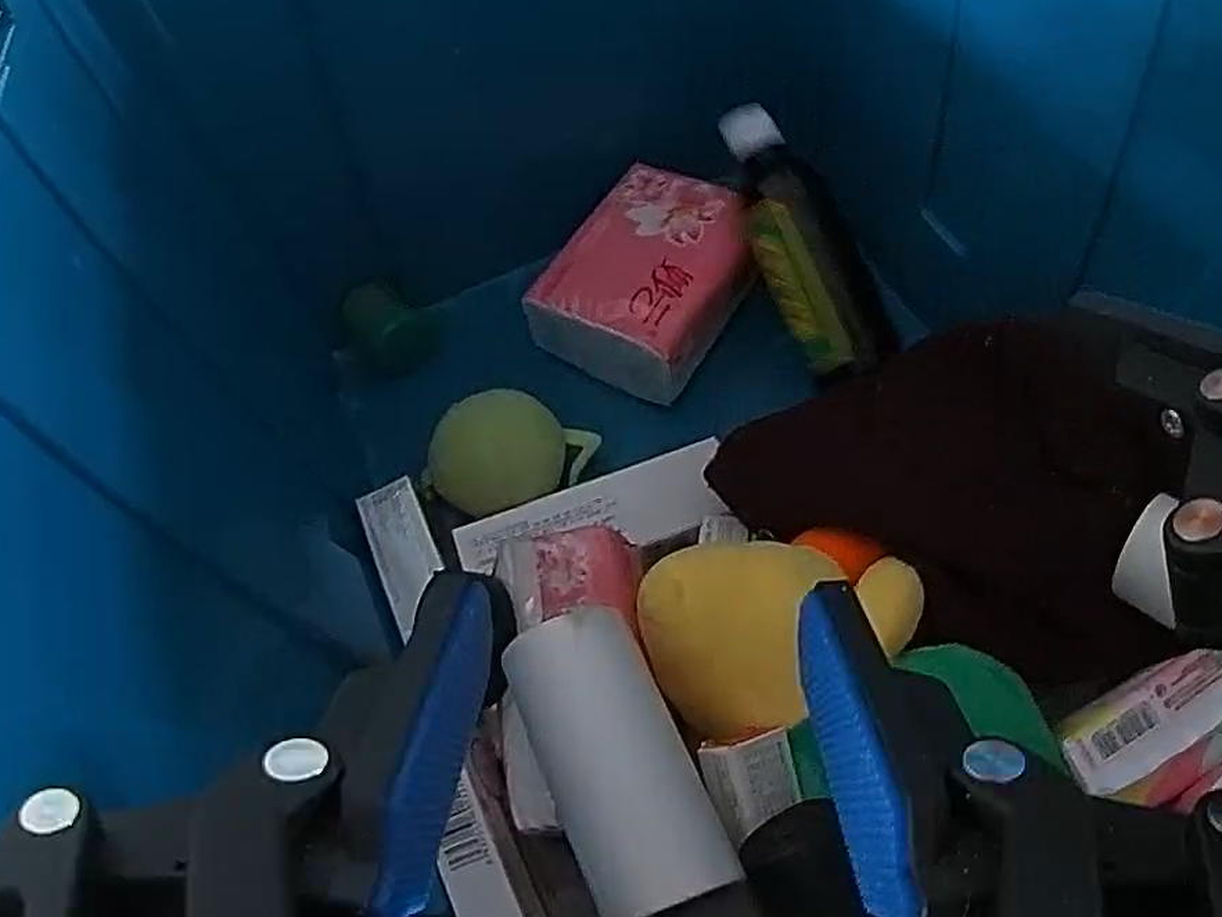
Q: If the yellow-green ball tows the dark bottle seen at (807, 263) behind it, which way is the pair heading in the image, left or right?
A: Left.
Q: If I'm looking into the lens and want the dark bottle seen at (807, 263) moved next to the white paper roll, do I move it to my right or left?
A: Right.
